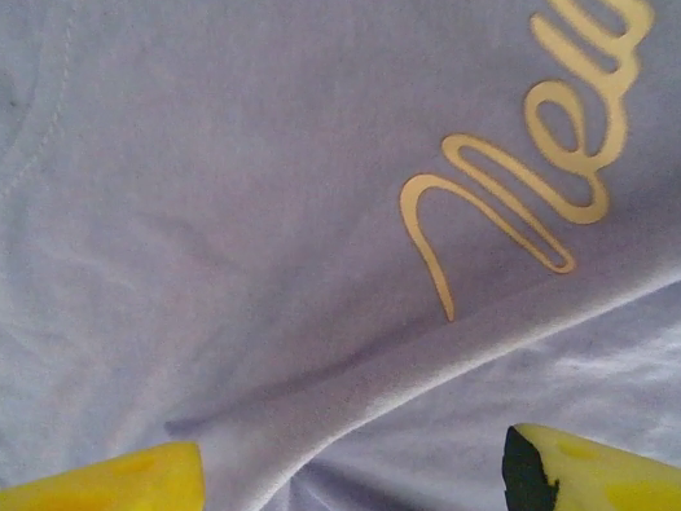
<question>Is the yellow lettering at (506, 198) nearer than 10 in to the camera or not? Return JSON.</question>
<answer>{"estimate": true}</answer>
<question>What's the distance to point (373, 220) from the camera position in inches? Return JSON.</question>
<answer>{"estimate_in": 4.7}</answer>
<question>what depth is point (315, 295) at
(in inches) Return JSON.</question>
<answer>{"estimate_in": 5.1}</answer>
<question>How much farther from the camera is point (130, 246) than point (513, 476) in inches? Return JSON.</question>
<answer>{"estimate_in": 2.0}</answer>
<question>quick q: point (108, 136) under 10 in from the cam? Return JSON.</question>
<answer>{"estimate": true}</answer>
